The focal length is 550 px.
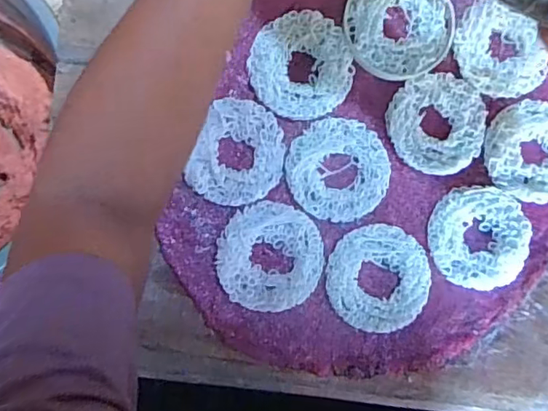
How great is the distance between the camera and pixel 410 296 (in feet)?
1.38

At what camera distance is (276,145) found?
42.2 centimetres

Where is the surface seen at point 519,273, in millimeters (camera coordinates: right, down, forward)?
(197, 54, 434)

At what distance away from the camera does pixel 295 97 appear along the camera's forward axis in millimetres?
425

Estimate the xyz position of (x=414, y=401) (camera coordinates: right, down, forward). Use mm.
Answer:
(113, 159, 439)

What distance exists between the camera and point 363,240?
0.42m

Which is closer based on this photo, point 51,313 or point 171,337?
point 51,313

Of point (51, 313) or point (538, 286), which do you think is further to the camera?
point (538, 286)

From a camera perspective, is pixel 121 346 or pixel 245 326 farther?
pixel 245 326

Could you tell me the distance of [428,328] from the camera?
423 millimetres

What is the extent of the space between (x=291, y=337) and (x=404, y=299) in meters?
0.09

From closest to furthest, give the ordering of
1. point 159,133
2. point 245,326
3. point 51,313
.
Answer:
point 51,313
point 159,133
point 245,326

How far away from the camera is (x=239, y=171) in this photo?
16.48 inches

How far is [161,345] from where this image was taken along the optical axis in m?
0.42

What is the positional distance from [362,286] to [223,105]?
176 mm

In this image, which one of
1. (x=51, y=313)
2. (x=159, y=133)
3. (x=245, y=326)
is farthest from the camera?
(x=245, y=326)

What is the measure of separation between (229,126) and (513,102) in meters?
0.23

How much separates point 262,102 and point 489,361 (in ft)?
0.89

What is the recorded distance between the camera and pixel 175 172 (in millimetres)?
353

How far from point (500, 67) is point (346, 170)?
150 millimetres

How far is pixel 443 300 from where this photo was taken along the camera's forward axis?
1.397ft

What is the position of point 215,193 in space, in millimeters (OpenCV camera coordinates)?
(-44, -9, 416)

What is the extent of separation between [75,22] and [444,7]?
0.29 m
